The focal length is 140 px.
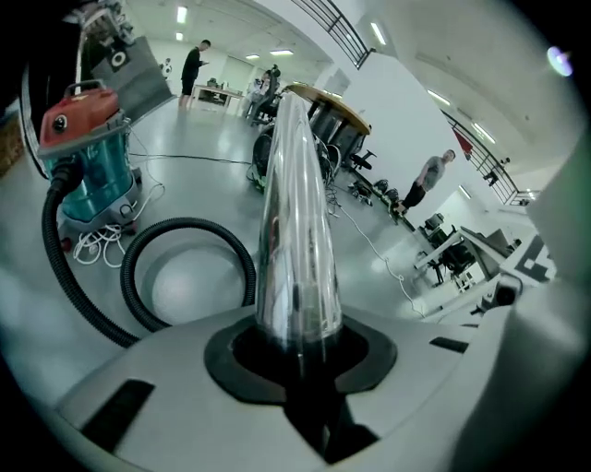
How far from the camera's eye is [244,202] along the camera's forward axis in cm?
72.5

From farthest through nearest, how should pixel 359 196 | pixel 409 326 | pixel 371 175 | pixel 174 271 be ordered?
1. pixel 371 175
2. pixel 359 196
3. pixel 409 326
4. pixel 174 271

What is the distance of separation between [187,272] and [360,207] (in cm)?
177.8

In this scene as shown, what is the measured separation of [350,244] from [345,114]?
120.2cm

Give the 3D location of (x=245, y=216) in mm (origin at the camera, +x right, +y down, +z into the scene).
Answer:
(-250, -87, 663)

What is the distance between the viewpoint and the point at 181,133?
940 millimetres

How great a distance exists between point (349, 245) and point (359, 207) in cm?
89.9

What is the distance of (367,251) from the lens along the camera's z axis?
39.90 inches

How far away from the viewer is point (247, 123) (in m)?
2.183

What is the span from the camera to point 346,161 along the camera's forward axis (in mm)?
3124

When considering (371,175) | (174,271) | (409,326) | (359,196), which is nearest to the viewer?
(174,271)

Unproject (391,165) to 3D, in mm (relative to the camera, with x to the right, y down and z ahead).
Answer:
(2380, -1693, 2841)

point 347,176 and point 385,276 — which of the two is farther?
point 347,176

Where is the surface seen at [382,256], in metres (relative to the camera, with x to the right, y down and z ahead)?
(0.757, 0.201, 1.089)

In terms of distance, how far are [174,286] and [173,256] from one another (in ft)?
0.353

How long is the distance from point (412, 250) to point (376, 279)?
155.8 centimetres

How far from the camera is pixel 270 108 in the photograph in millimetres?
1959

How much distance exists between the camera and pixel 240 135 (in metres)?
1.484

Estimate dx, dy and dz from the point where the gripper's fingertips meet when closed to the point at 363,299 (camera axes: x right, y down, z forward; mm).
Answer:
(356, 301, 557)

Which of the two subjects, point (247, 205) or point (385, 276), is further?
point (385, 276)

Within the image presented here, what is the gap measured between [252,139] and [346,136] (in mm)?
2458

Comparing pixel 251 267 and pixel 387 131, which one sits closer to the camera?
pixel 251 267

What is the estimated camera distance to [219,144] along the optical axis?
1.083m

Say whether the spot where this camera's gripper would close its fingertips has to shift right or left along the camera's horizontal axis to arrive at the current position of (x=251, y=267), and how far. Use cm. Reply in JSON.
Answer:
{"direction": "left", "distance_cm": 15.9}

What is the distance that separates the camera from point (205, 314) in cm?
33.5

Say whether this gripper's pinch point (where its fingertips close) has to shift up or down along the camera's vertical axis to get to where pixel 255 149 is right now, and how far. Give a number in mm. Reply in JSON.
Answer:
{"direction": "up", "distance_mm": 505}

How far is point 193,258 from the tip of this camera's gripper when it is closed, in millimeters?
481
